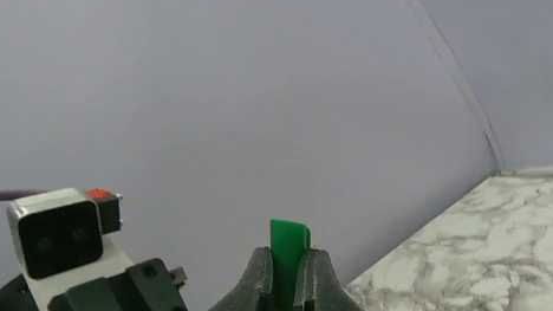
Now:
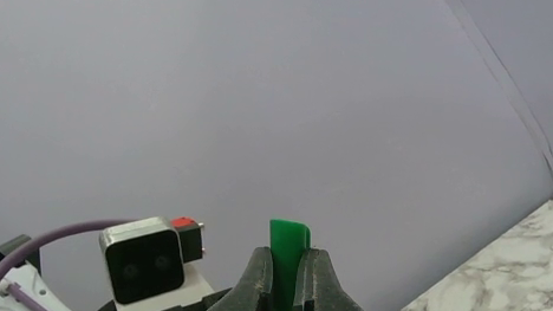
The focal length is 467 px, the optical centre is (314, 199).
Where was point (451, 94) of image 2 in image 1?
[397, 70]
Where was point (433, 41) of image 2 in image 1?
[378, 17]
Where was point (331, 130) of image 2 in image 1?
[276, 105]
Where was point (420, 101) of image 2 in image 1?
[365, 77]
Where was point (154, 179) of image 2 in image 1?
[89, 153]
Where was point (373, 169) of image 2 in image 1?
[319, 145]
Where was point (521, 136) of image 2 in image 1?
[463, 114]
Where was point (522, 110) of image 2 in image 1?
[465, 89]
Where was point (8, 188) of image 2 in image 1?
out of view
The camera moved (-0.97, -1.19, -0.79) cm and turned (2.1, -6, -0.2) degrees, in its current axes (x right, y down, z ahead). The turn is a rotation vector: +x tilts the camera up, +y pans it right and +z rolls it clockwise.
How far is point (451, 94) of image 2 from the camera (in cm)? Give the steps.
Same point in image 1: (397, 70)
Lens distortion: small
Corrected for the turn = (397, 70) rotated by (-2.1, 6, 0.2) degrees = (448, 86)
Disparity in y = 86 − 94 = -8 px, too small to triangulate
Estimated depth ≈ 84.3 cm
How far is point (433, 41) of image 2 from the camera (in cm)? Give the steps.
Same point in image 1: (378, 17)
Lens distortion: small
Corrected for the turn = (378, 17) rotated by (-2.1, 6, 0.2) degrees = (428, 33)
Disparity in y = 33 − 41 = -8 px, too small to triangulate
Estimated depth ≈ 83.3 cm
